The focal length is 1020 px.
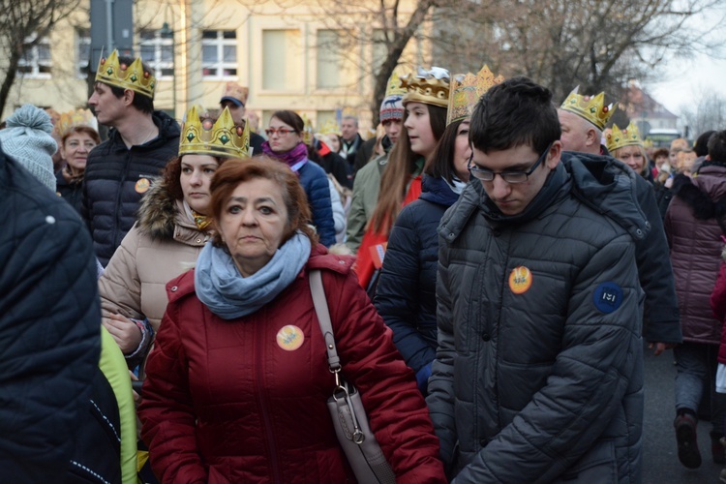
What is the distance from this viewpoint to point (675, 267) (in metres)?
7.58

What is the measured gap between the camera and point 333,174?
43.3 ft

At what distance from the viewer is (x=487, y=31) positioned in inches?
927

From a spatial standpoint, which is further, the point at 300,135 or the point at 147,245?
the point at 300,135

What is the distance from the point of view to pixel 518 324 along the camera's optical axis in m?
3.12

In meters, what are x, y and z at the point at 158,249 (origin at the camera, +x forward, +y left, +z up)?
(4.31, 0.87, -0.03)

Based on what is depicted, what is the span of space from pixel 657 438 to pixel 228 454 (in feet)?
17.5

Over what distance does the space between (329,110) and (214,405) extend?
128 feet

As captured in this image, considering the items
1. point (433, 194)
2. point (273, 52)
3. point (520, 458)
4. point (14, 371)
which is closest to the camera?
point (14, 371)

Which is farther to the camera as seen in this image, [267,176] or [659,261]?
[659,261]

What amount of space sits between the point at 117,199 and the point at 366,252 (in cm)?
160

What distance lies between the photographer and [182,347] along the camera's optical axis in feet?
11.3

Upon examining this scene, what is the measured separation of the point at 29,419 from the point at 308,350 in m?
1.32

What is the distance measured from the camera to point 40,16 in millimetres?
11109

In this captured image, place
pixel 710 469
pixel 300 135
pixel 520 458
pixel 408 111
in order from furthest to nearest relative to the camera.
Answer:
pixel 300 135 → pixel 710 469 → pixel 408 111 → pixel 520 458

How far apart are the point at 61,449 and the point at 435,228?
221 centimetres

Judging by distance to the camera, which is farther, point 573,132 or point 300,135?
point 300,135

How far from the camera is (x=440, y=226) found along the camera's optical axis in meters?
3.46

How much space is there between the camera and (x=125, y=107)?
19.9 ft

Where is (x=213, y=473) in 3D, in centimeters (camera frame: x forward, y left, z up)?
(343, 51, -78)

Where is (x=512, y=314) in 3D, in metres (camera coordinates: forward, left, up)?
(3.14, -0.46, -0.22)

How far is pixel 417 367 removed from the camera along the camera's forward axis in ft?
13.1

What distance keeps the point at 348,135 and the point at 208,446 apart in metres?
14.0
